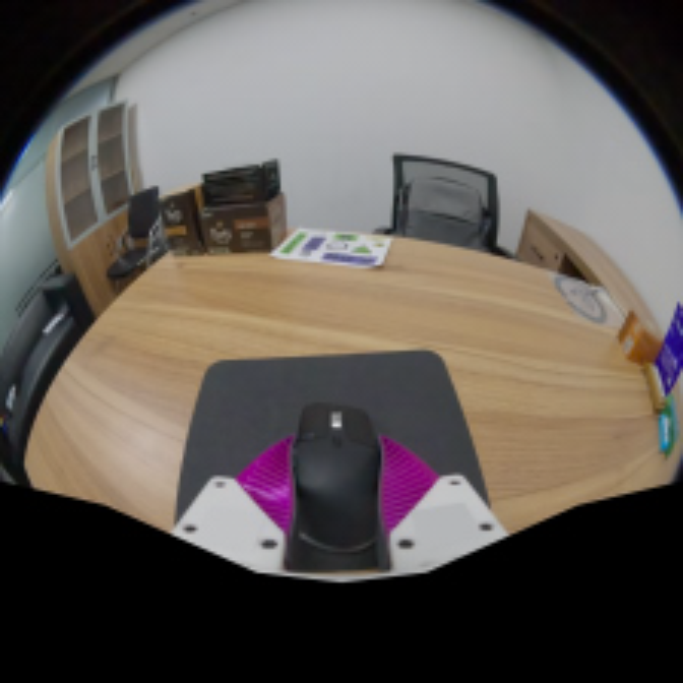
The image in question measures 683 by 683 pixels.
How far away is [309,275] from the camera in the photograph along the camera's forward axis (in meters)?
0.405

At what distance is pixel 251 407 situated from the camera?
0.776 feet

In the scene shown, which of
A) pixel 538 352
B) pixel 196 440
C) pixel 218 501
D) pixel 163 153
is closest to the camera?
pixel 218 501

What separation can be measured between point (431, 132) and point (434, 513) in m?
1.644

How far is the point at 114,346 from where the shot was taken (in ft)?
0.969

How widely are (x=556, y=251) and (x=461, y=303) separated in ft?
2.700

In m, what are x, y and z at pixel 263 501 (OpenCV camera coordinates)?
(-0.029, 0.060, 0.083)

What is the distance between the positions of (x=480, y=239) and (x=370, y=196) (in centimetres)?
90.4

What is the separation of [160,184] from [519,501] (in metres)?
2.638

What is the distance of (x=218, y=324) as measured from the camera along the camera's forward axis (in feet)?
1.068

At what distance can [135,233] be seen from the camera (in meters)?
1.591

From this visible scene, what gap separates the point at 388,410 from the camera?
236mm

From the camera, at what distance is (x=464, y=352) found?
0.289 meters

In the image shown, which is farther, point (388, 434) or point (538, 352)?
point (538, 352)

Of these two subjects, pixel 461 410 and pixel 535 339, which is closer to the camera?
pixel 461 410

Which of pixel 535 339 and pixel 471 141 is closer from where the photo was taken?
pixel 535 339

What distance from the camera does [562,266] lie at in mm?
703

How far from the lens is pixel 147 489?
16.5 cm

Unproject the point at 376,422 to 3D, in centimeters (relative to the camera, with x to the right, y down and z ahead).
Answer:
(3.1, 7.2, 22.8)

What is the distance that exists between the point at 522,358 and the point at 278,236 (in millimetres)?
458

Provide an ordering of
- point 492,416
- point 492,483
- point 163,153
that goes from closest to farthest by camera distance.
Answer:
point 492,483, point 492,416, point 163,153

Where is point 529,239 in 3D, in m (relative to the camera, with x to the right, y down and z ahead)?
(0.897, -0.485, 0.972)

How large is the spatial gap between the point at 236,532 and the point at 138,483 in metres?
0.206
